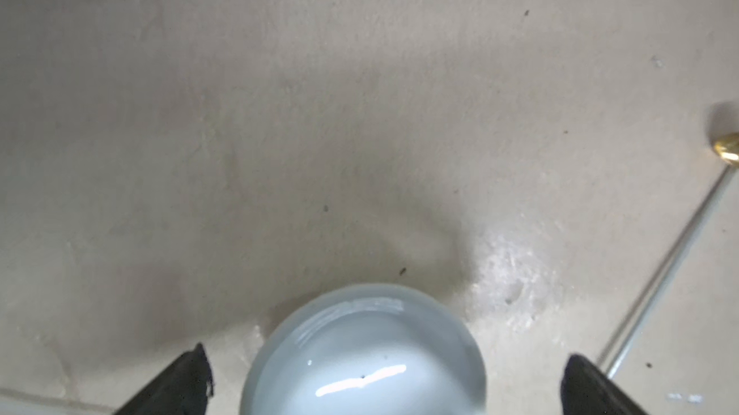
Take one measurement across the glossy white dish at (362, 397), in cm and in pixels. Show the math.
Physical size ≈ 6.8 cm
Edge pixels: (241, 397), (485, 397)
Size in the image = 485 - 241 = 244 px
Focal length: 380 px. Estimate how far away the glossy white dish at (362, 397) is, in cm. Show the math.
Depth = focal length × physical size / size in the image = 380 × 6.8 / 244 = 10.6 cm
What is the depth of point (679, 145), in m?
0.13
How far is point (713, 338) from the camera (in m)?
0.14
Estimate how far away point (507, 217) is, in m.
0.12
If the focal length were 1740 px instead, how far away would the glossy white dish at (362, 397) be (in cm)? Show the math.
Depth = focal length × physical size / size in the image = 1740 × 6.8 / 244 = 48.5 cm
